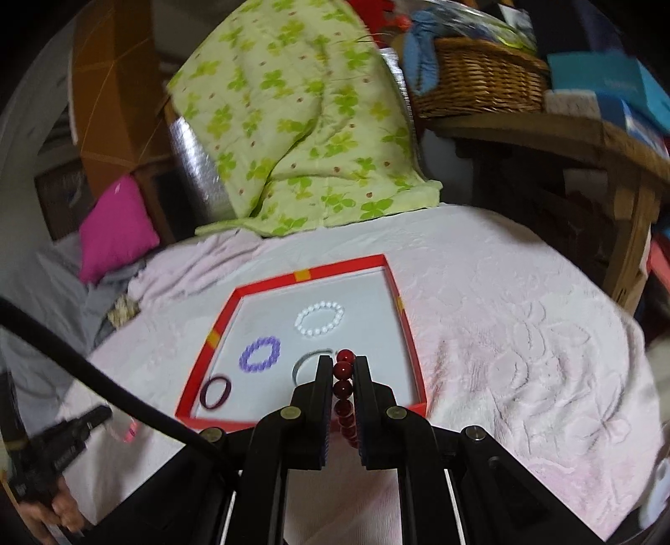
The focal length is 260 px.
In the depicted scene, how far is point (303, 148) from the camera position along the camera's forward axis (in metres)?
0.82

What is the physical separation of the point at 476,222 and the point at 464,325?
1.109 ft

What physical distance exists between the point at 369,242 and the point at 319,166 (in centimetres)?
43.2

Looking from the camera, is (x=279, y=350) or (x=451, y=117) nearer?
(x=279, y=350)

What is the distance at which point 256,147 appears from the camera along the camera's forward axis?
0.79 metres

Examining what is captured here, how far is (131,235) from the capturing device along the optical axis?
67.5 cm

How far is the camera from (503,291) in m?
0.31

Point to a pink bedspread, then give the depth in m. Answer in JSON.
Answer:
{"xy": [524, 335], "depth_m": 0.244}

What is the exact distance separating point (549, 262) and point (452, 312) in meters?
0.23

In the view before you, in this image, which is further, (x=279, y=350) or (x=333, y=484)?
(x=279, y=350)

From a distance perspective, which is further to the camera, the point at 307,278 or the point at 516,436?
the point at 307,278

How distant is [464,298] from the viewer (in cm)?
32.4

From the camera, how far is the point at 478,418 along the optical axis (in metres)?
0.19

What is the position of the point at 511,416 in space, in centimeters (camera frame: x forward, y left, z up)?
(17.6, -15.5, -10.9)

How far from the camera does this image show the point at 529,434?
6.11 inches

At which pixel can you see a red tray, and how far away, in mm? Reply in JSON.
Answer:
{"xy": [413, 356], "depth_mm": 247}

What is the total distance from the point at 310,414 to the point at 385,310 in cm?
26.2

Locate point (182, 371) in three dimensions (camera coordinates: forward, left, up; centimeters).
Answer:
(33.9, 24.8, -11.9)

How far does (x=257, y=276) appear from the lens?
21.32 inches
